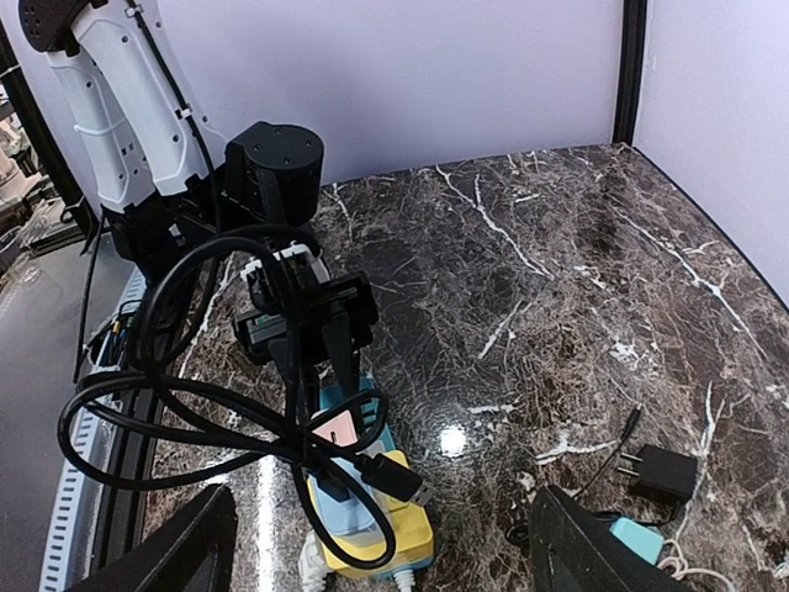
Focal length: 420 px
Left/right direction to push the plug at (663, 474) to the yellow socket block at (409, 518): left.
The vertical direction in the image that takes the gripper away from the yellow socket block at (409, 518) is up.
